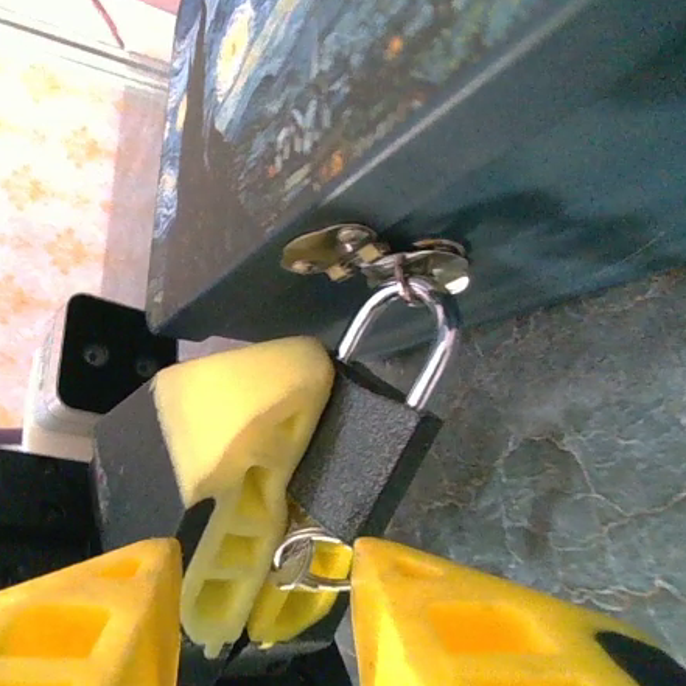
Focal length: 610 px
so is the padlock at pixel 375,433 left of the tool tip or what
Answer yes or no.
No.

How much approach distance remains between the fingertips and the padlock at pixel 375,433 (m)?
0.017

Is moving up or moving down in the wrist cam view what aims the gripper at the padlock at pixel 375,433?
up

